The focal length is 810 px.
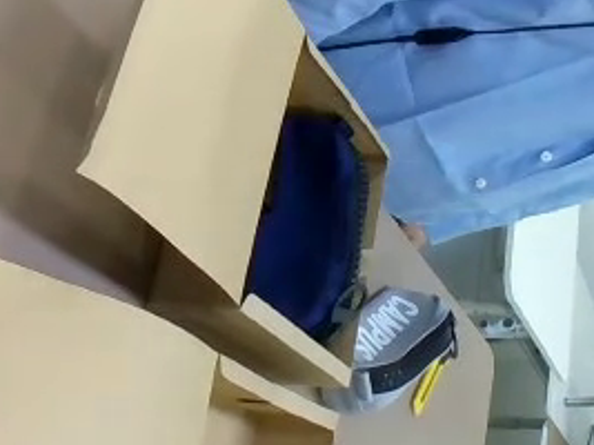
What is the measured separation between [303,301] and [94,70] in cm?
27.1

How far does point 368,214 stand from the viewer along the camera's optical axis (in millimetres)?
797

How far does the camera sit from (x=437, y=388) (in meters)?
1.084

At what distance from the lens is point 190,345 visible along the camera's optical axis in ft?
1.638

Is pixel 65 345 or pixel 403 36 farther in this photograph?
pixel 403 36

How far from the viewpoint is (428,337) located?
0.904m

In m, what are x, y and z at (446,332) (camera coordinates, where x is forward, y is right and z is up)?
(0.946, 0.178, -0.131)

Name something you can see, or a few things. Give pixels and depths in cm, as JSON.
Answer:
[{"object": "grey pouch", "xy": [401, 337], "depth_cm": 88.4}]

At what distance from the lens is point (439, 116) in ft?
2.894

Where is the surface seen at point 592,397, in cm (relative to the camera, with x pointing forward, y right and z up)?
(208.7, 81.6, -47.3)

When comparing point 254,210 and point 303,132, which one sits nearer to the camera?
point 254,210

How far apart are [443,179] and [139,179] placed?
21.71 inches

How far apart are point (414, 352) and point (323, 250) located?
225 mm

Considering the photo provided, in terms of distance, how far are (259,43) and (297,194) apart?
0.581ft

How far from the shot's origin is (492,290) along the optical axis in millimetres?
1642

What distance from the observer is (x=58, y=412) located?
0.407 m

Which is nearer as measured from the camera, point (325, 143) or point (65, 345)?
point (65, 345)

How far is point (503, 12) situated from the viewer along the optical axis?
799mm
